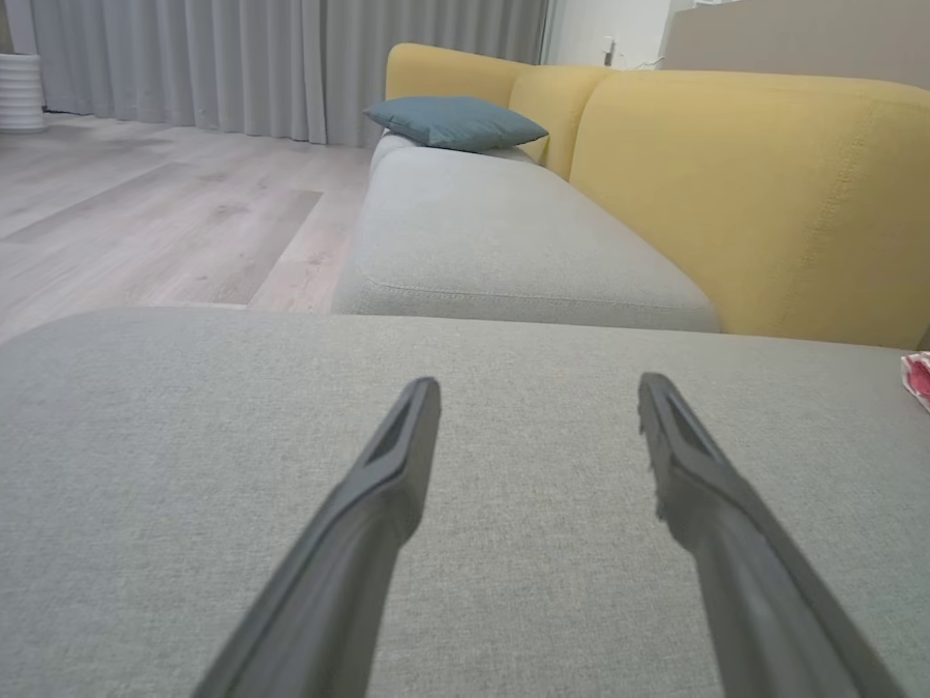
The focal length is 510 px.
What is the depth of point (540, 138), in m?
1.826
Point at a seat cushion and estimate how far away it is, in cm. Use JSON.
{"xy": [482, 245], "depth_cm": 74.2}
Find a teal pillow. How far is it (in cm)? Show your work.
Pixel: (465, 124)
Endpoints: (380, 124), (538, 124)
Span in pixels = 538 - 380 = 158 px
Physical span ≈ 55.5 cm
Depth = focal length · physical span / span in pixels = 510 · 55.5 / 158 = 179.1 cm
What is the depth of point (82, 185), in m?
1.822
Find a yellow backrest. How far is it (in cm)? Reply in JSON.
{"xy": [805, 183], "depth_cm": 68.4}
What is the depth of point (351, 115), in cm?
343.7
